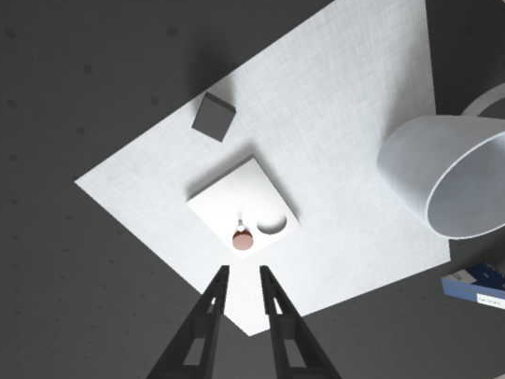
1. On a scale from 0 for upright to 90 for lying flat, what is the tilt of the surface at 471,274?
0 degrees
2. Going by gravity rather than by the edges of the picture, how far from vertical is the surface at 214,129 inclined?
90 degrees
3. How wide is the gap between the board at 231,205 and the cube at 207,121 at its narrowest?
30mm
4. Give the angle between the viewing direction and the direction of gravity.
29 degrees
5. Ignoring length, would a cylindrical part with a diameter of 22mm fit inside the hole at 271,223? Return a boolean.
true
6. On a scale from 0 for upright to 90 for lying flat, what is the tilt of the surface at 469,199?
6 degrees
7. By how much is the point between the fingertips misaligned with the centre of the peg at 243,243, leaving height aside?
61mm
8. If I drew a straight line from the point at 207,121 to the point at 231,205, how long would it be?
88mm
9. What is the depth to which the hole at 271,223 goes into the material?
7mm
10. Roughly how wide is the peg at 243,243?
24mm
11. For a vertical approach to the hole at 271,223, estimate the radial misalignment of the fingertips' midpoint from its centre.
55mm
